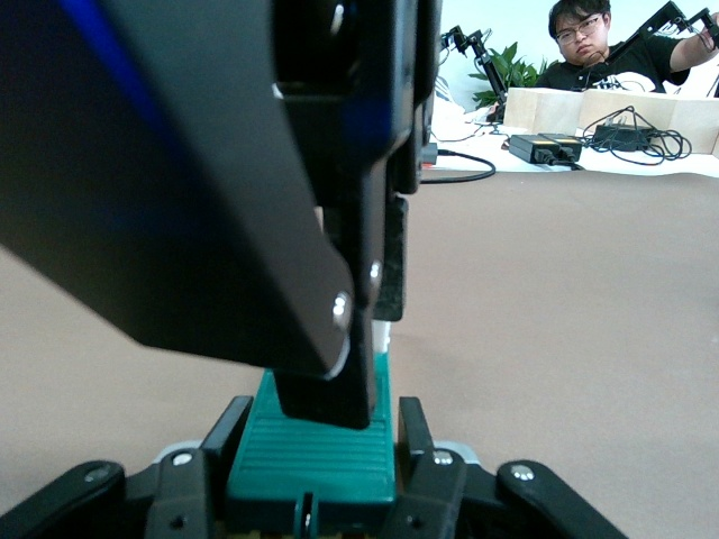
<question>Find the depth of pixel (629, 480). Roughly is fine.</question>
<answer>15 centimeters</answer>
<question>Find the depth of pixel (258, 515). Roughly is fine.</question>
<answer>11 centimeters</answer>
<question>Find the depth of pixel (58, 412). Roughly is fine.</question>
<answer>17 centimeters</answer>
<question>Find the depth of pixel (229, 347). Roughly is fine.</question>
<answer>7 centimeters</answer>
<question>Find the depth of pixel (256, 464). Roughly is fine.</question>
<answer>12 centimeters</answer>
